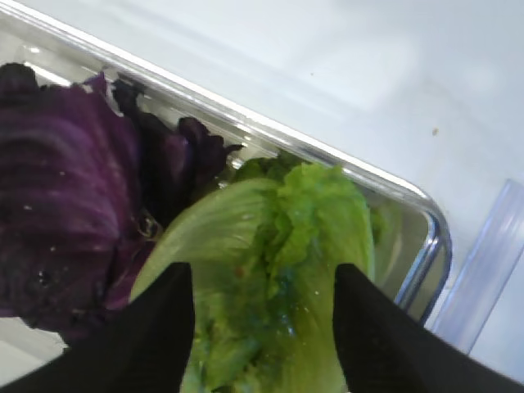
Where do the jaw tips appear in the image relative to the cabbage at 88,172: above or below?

below

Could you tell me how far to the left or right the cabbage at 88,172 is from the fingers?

left 59 mm

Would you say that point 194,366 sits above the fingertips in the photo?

no

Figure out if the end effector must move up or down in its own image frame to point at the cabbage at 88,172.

up

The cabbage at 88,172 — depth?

roughly 135 mm

